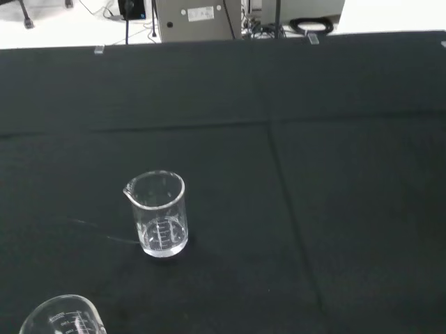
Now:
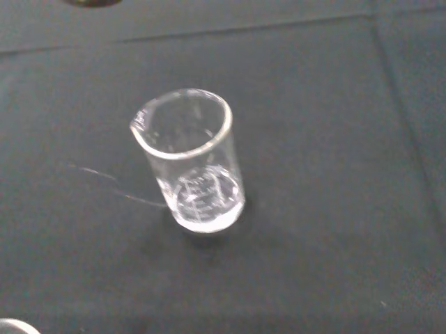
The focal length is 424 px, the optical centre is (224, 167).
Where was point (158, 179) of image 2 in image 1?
[137, 222]
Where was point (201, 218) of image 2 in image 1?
[163, 247]
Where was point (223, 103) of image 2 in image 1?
[180, 179]
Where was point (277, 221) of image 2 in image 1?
[208, 249]
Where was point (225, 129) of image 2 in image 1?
[181, 193]
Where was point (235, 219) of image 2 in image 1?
[182, 249]
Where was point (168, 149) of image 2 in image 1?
[144, 204]
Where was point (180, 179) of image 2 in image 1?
[151, 222]
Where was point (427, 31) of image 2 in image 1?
[300, 134]
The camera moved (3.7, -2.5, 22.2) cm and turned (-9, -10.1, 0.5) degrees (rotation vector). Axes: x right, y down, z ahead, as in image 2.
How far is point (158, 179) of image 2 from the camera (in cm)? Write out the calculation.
In image 1: (137, 222)
Lens distortion: small
Without the rotation = (137, 222) rotated by (9, 10.1, -0.5) degrees = (214, 155)
Disparity in x = 214 − 158 = 56 px
Pixels from centre = 214 − 224 = -10 px
Depth = (focal length × move right − pixels from centre × move ahead) / disparity = (424 × 3.7 − (-10) × 22.2) / 56 = (1568.8 − (-222)) / 56 = 1790.8 / 56 = 32.0 cm
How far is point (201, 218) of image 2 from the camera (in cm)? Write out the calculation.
In image 1: (163, 247)
Lens distortion: small
Without the rotation = (163, 247) rotated by (9, 10.1, -0.5) degrees = (239, 179)
Disparity in y = 179 − 218 = -39 px
Pixels from centre = 179 − 167 = 12 px
Depth = (focal length × move down − pixels from centre × move ahead) / disparity = (424 × (-2.5) − 12 × 22.2) / (-39) = (-1060 − 266.4) / (-39) = -1326.4 / (-39) = 34.0 cm
